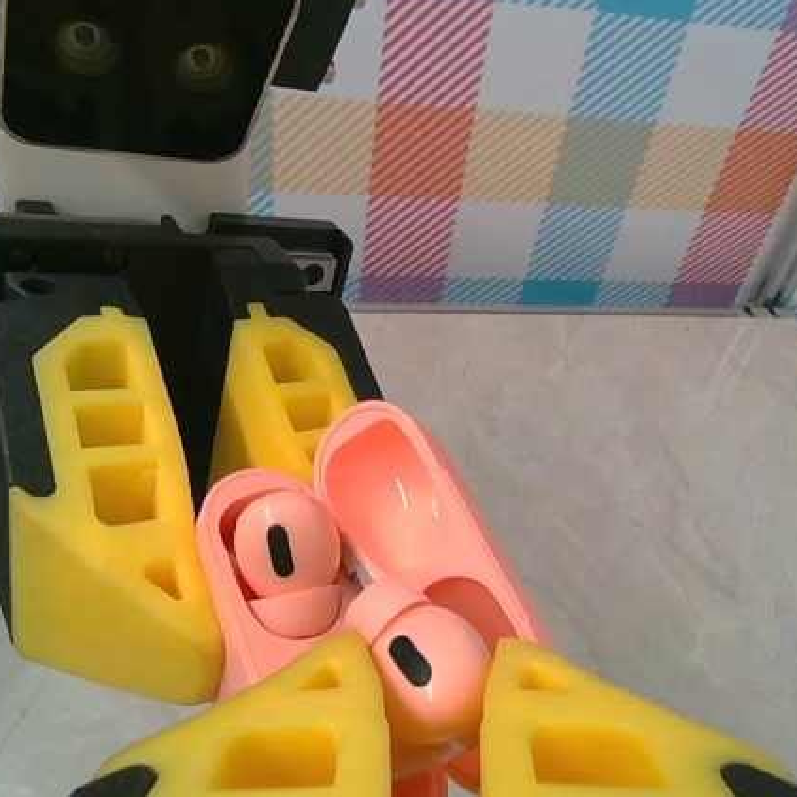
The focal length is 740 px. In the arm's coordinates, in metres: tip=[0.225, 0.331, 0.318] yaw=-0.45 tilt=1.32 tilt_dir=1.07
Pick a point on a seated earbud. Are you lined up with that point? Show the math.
Seated earbud: pixel (282, 554)
Spot straight below the gripper: (435, 688)
Gap right in the picture ≈ -0.021 m
Gap up in the picture ≈ 0.016 m
Picture right, in the arm's axes = (cos(yaw), sin(yaw)) = (cos(-0.45), sin(-0.45)) = (0.900, -0.435)
Picture up, in the arm's axes = (-sin(yaw), cos(yaw)) = (0.435, 0.900)
Move = gap right × picture right + gap up × picture up = -0.021 × (0.900, -0.435) + 0.016 × (0.435, 0.900) = (-0.012, 0.024) m
New position = tip + move = (0.225, 0.331) + (-0.012, 0.024) = (0.213, 0.355) m
Length of the move = √((-0.012)² + 0.024²) = 0.027 m
Lined up (within 0.02 m)? 0.027 ≥ 0.02, so no
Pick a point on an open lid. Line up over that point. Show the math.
Open lid: pixel (405, 501)
Spot straight below the gripper: (435, 688)
Gap right in the picture ≈ -0.004 m
Gap up in the picture ≈ 0.029 m
Picture right, in the arm's axes = (cos(yaw), sin(yaw)) = (cos(-0.45), sin(-0.45)) = (0.900, -0.435)
Picture up, in the arm's axes = (-sin(yaw), cos(yaw)) = (0.435, 0.900)
Move = gap right × picture right + gap up × picture up = -0.004 × (0.900, -0.435) + 0.029 × (0.435, 0.900) = (0.009, 0.028) m
New position = tip + move = (0.225, 0.331) + (0.009, 0.028) = (0.234, 0.359) m
Length of the move = √(0.009² + 0.028²) = 0.029 m
Lined up to begin with (within 0.02 m)? 0.029 ≥ 0.02, so no
